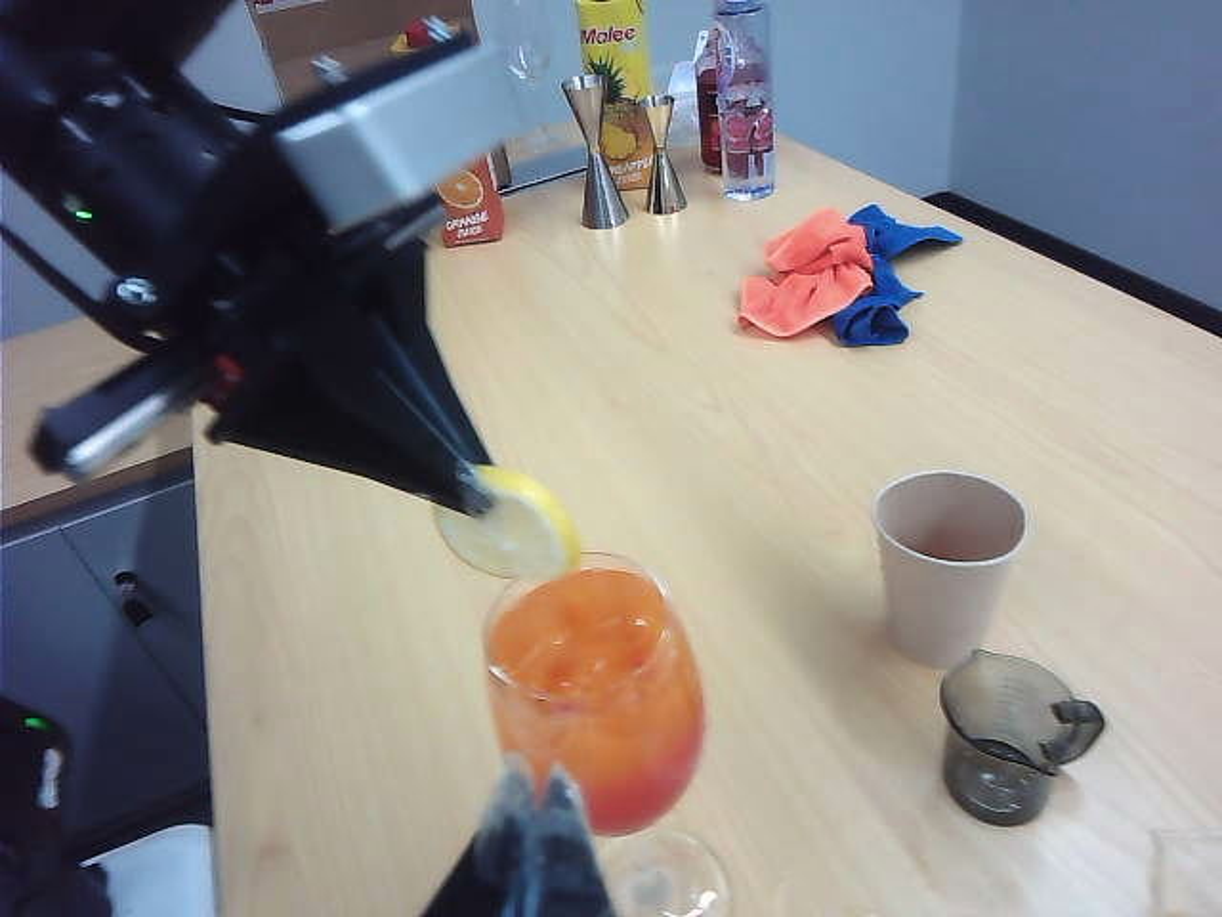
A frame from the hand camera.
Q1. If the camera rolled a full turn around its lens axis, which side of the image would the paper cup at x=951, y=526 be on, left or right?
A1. Right

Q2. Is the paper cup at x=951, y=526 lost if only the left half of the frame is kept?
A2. Yes

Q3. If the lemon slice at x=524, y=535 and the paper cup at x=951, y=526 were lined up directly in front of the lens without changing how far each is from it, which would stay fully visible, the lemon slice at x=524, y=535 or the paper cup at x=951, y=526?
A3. The lemon slice

